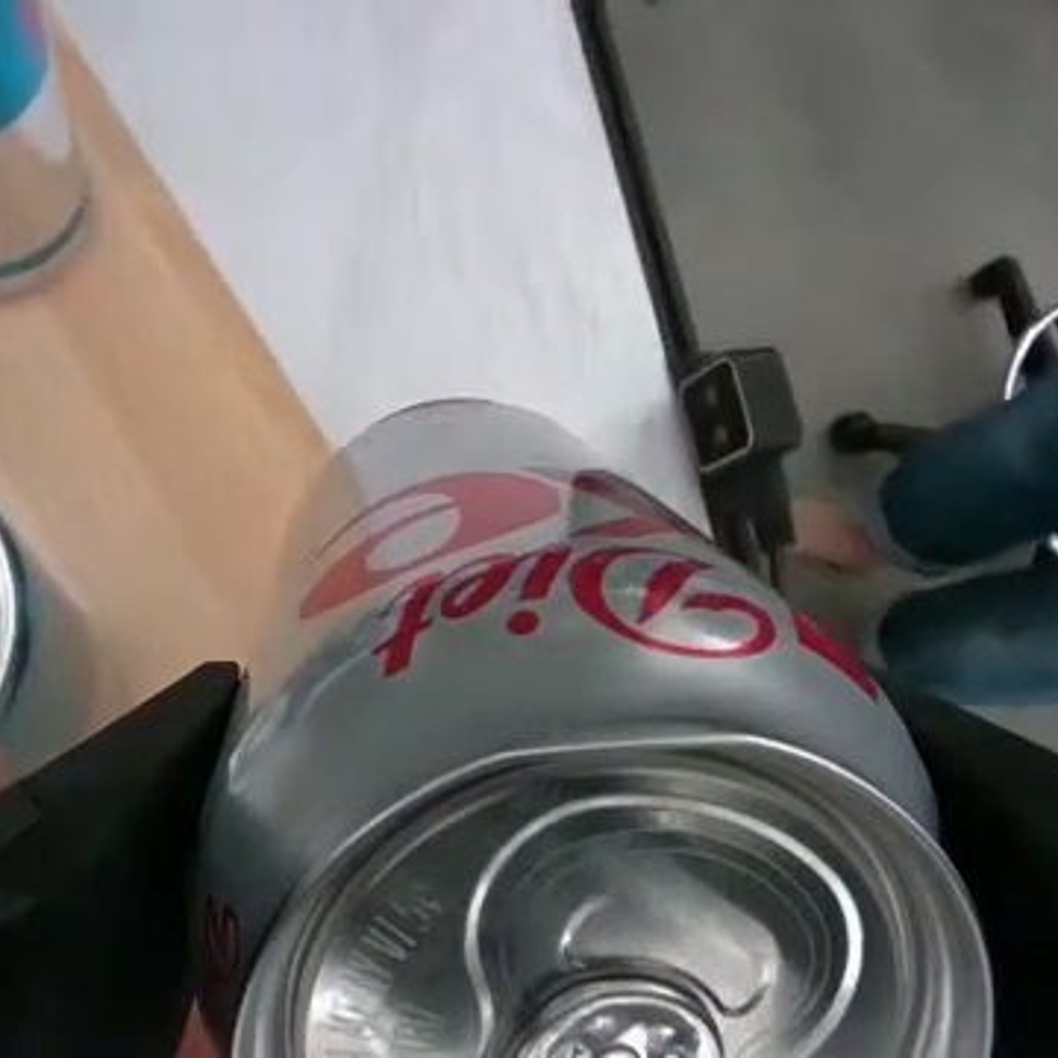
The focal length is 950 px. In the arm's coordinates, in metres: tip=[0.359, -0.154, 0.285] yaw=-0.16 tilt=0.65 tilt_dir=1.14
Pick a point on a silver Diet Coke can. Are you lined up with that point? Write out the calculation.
Silver Diet Coke can: at (580, 768)
Where the gripper would land if it went straight down: (513, 704)
Gap right in the picture ≈ -0.009 m, ignoring height (the point only appears right of the landing spot because of the viewpoint)
Gap up in the picture ≈ -0.009 m
Picture right, in the arm's axes = (cos(yaw), sin(yaw)) = (cos(-0.16), sin(-0.16)) = (0.987, -0.159)
Picture up, in the arm's axes = (-sin(yaw), cos(yaw)) = (0.159, 0.987)
Move = gap right × picture right + gap up × picture up = -0.009 × (0.987, -0.159) + (-0.009) × (0.159, 0.987) = (-0.010, -0.007) m
Goal = tip + move = (0.359, -0.154) + (-0.010, -0.007) = (0.349, -0.161) m
Distance to move = √((-0.010)² + (-0.007)²) = 0.012 m
Lined up (within 0.02 m)? 0.012 < 0.02, so yes
